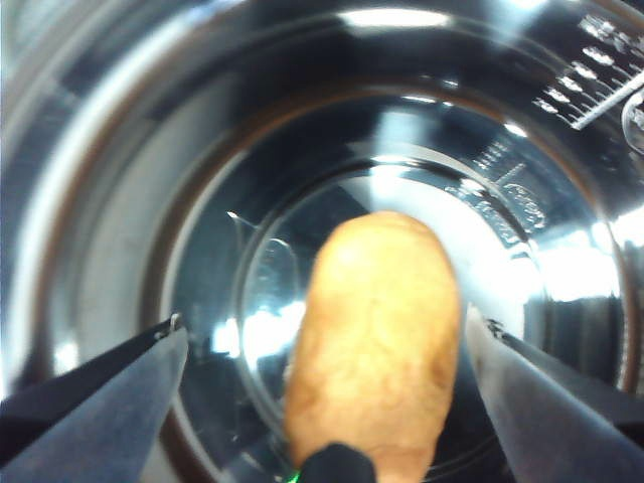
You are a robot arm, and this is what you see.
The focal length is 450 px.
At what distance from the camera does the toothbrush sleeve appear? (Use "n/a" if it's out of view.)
n/a
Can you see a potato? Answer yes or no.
yes
